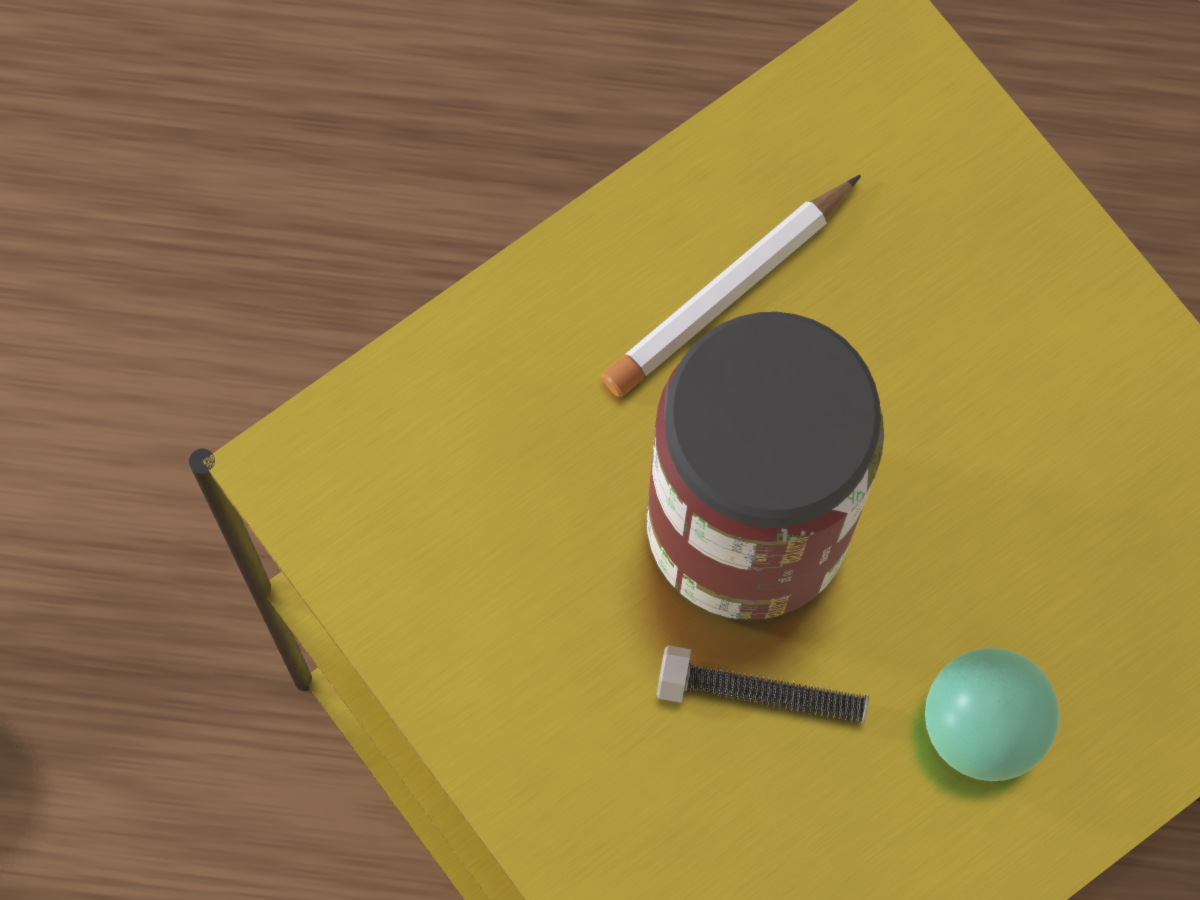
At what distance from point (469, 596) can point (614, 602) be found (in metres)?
0.048

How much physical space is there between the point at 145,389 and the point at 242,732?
0.172m

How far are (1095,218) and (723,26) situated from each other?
477 mm

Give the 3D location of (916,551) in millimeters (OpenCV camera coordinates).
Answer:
(106, 34, 1006)

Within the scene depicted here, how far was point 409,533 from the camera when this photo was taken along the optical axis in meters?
1.007

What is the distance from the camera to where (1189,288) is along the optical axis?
1.450 meters

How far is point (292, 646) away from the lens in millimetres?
1302

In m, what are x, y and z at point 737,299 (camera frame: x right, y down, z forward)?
(0.047, -0.051, 1.029)

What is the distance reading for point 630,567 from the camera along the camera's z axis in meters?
1.004

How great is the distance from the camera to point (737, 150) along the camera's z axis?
1.043 metres

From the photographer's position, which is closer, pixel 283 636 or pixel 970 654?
pixel 970 654

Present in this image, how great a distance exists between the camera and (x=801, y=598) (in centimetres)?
98.0

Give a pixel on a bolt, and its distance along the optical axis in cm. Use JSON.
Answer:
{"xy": [752, 688], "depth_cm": 98.2}

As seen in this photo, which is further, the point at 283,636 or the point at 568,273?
the point at 283,636

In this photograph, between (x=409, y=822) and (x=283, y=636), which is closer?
(x=283, y=636)

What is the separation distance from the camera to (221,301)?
144.4 centimetres

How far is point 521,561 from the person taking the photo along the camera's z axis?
1004mm

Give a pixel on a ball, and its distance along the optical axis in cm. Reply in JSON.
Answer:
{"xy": [992, 714], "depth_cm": 94.9}

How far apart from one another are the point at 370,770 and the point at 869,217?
45.4cm
